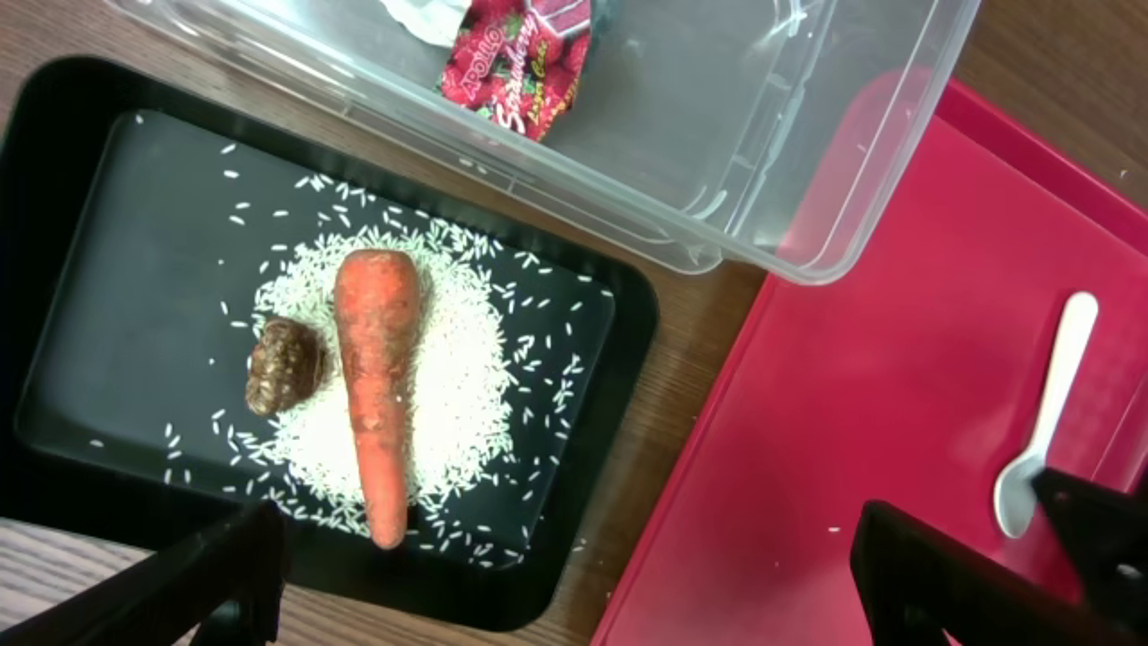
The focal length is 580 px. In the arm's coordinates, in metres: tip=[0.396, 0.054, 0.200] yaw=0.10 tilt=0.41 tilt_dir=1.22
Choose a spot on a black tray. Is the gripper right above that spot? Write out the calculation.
Black tray: at (108, 234)
Spot straight below the gripper: (497, 355)
Gap right in the picture ≈ -0.173 m
Gap up in the picture ≈ 0.059 m
Picture right, in the arm's axes = (cos(yaw), sin(yaw)) = (cos(0.10), sin(0.10)) = (0.995, 0.100)
Picture up, in the arm's axes = (-sin(yaw), cos(yaw)) = (-0.100, 0.995)
Move = gap right × picture right + gap up × picture up = -0.173 × (0.995, 0.100) + 0.059 × (-0.100, 0.995) = (-0.178, 0.041) m
Target = tip + move = (0.396, 0.054) + (-0.178, 0.041) = (0.218, 0.095) m
Distance to move = √((-0.178)² + 0.041²) = 0.183 m
Lined up (within 0.02 m)? 0.183 ≥ 0.02, so no
